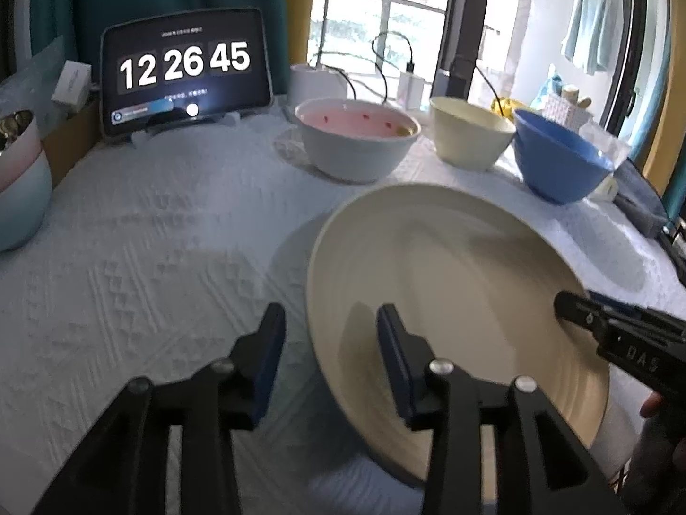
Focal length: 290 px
I need the pink-lined white bowl at (358, 142) at the blue bowl at (562, 168). Do I move it left or right in the picture?
Options: left | right
right
Is the pink-lined white bowl at (358, 142) too wide for gripper fingers that max out at 20cm?
Options: No | Yes
No
hey, quick one: which side does the white basket at (557, 110) need to scoot toward to be centred horizontally in the picture?
Options: left | right
left
is the white basket at (557, 110) closer to the camera than the blue bowl at (562, 168) or farther? one word please
Options: farther | closer
farther
The pink-lined white bowl at (358, 142) doesn't move, so does the white basket at (557, 110) have to travel farther from the camera or closer to the camera to get to it?
Options: closer | farther
closer
